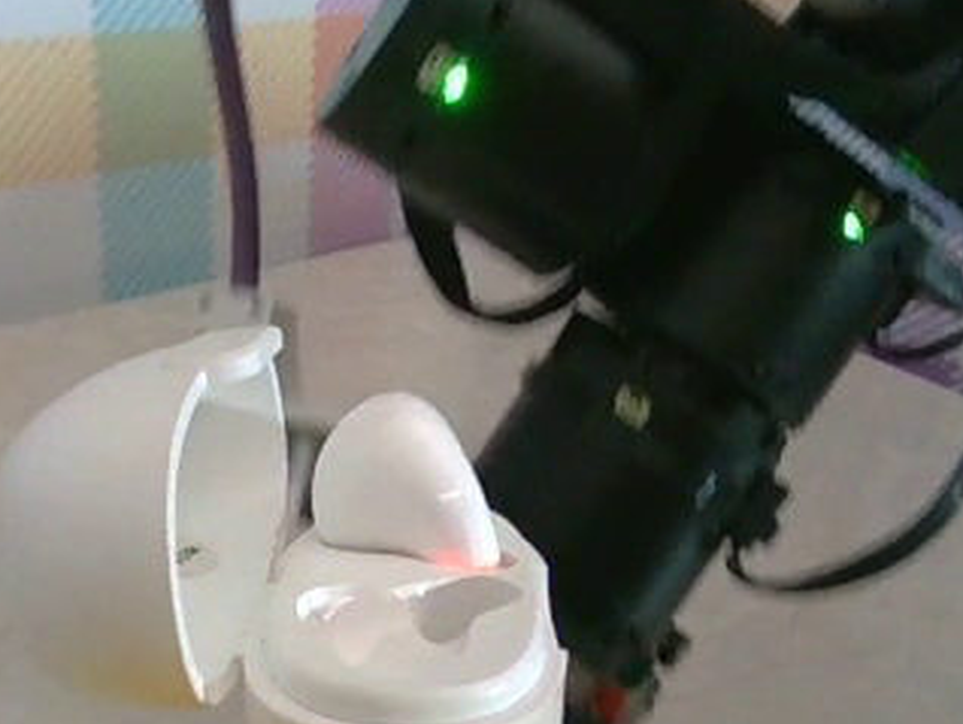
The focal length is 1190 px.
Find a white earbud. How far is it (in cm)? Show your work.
Position in the image: (395, 486)
Edge pixels: (313, 481), (476, 481)
Apparent size = 476 - 313 = 163 px
Physical size ≈ 1.3 cm
Depth = focal length * physical size / apparent size = 1190 * 1.3 / 163 = 9.5 cm
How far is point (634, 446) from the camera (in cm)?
24.5
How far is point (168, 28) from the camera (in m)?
0.756
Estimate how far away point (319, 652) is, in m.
0.073
